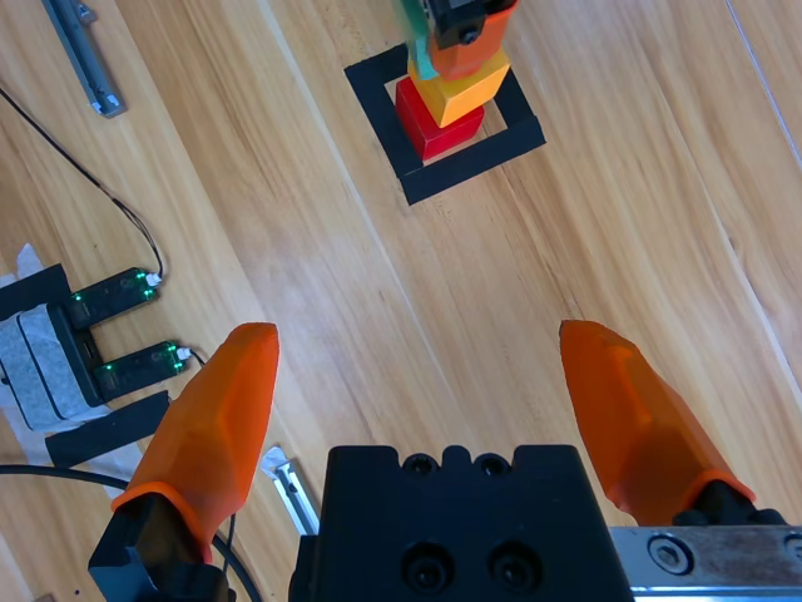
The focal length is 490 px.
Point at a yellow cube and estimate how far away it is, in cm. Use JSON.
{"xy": [449, 100], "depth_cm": 25.3}
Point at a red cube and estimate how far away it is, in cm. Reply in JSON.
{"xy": [430, 138], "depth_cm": 29.9}
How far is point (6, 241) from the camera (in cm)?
32.7
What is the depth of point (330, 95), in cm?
32.9
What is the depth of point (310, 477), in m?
0.33
